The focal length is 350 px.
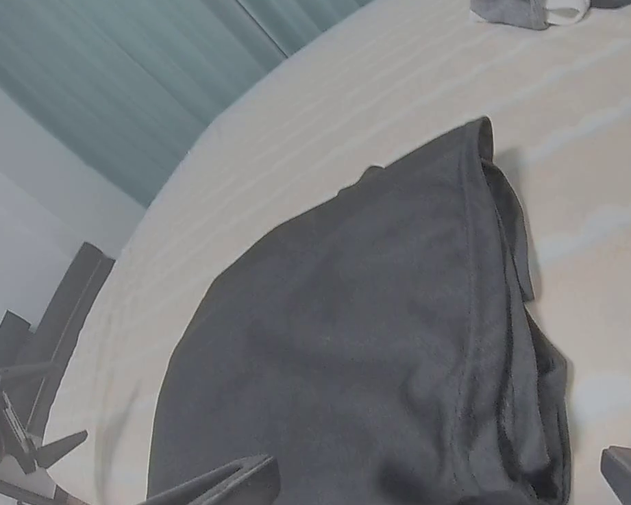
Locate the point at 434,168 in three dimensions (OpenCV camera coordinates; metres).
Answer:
(0.066, -0.049, 0.192)

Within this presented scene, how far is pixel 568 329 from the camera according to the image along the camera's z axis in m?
0.12

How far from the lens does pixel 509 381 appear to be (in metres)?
0.11

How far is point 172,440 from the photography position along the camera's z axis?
258 mm

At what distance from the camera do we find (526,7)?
271mm

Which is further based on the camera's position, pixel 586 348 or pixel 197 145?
pixel 197 145

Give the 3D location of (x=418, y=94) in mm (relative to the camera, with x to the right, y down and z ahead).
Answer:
(98, -164, 340)

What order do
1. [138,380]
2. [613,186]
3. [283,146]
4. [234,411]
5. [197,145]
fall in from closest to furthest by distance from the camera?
[613,186] < [234,411] < [138,380] < [283,146] < [197,145]

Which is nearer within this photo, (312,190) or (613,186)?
(613,186)

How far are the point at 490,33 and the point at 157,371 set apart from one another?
53.4 cm

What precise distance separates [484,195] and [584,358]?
8.9 centimetres

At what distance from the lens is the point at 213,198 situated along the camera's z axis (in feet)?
2.14

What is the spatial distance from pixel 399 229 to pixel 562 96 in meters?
0.15

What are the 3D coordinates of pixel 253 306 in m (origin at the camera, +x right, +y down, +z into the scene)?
(-0.046, 0.039, 0.266)

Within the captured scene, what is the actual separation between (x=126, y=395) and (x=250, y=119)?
0.71 metres

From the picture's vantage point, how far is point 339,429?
0.497ft

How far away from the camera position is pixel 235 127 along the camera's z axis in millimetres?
1014

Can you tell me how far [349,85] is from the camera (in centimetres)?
51.8

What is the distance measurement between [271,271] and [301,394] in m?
0.11

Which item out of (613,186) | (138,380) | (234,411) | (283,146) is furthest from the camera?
(283,146)

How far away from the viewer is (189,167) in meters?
1.17

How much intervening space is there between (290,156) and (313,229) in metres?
0.25

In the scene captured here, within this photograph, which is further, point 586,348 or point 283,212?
point 283,212
